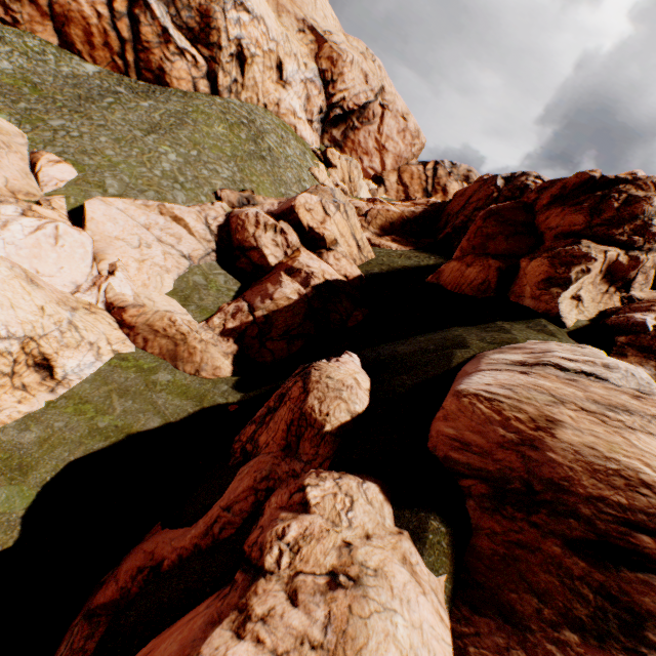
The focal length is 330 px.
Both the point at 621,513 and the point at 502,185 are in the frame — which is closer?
the point at 621,513

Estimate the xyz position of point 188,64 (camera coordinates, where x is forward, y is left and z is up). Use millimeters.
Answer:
(38719, 16516, 31156)

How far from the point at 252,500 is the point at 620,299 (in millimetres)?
18455

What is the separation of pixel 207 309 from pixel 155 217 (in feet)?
27.9

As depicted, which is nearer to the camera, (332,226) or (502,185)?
(332,226)

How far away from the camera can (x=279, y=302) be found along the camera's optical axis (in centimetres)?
2120

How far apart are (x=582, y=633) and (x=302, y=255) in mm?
24161

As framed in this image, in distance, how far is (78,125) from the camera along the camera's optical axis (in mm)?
27812

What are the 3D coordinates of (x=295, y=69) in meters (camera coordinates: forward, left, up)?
(52.06, 5.12, 41.08)

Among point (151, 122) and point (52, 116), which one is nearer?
point (52, 116)

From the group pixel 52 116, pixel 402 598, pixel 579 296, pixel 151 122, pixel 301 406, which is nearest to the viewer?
pixel 402 598

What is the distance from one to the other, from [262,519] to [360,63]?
72203mm

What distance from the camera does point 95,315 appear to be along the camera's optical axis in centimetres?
1709

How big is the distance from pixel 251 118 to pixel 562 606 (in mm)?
50983

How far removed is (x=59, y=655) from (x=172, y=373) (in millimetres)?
10980

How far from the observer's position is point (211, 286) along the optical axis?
943 inches

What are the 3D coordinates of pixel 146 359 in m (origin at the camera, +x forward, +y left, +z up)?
(17.33, 9.61, -1.65)

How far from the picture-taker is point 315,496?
5816mm

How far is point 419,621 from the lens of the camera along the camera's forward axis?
427 centimetres

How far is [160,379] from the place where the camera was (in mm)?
16609

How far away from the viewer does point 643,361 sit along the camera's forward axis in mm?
10703

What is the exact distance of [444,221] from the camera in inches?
1683

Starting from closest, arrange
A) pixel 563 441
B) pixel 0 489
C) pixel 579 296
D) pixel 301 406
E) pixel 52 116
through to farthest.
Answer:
pixel 563 441, pixel 301 406, pixel 0 489, pixel 579 296, pixel 52 116
